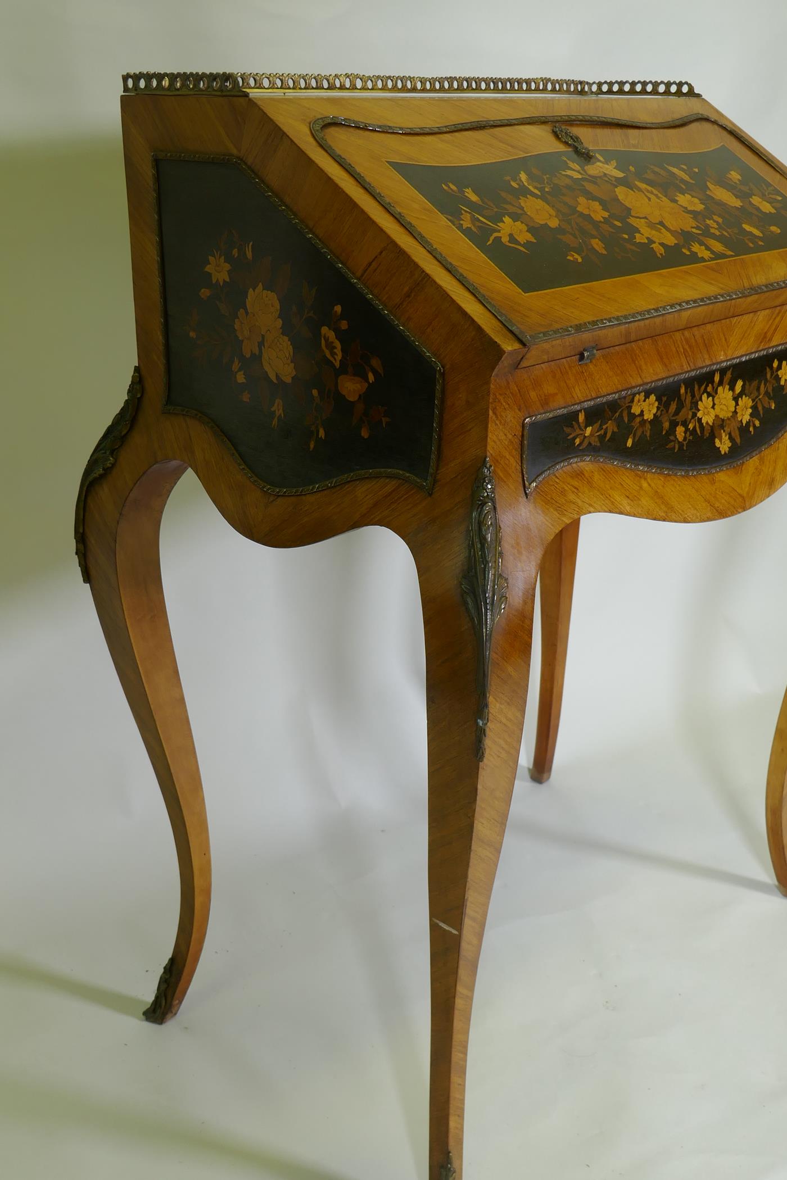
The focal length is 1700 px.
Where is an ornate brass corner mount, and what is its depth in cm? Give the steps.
Pixel: (485, 588)
Edges: (483, 760), (487, 455)
Span in the image = sqrt((487 - 483)**2 + (760 - 455)**2) = 305 px
Real span ~ 22.7 cm
Depth = focal length * real span / span in the image = 1700 * 22.7 / 305 = 126.5 cm
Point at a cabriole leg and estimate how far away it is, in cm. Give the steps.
Pixel: (150, 686)
Edges: (122, 454), (178, 1007)
Span in the image = sqrt((178 - 122)**2 + (1007 - 454)**2) = 556 px
Real span ~ 54.8 cm
Depth = focal length * real span / span in the image = 1700 * 54.8 / 556 = 167.6 cm
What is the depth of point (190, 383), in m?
1.51
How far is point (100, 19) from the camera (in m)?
1.79
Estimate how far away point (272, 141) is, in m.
1.35
